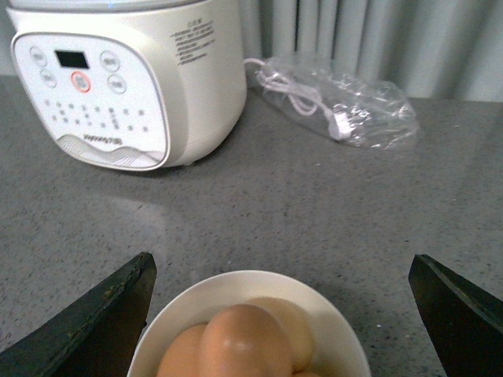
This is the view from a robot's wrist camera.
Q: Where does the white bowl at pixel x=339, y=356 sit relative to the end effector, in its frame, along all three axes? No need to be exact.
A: Right: 39 mm, down: 89 mm and forward: 24 mm
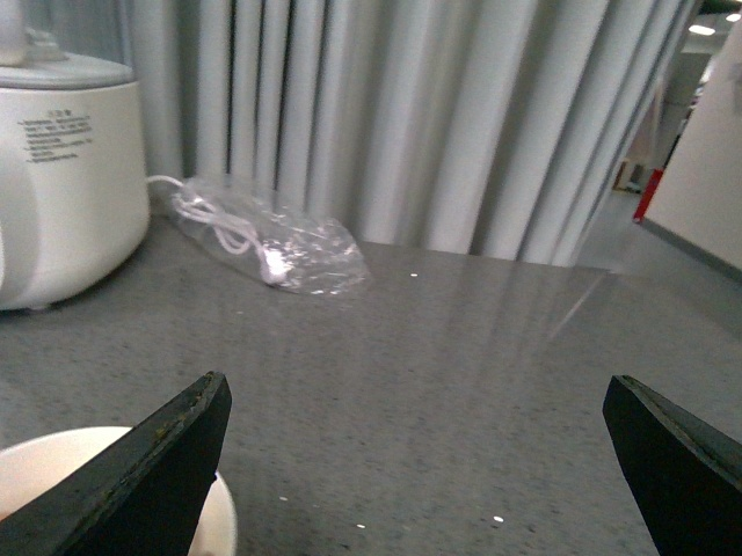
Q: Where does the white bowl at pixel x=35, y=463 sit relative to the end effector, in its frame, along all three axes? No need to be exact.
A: Left: 151 mm, down: 94 mm and forward: 53 mm
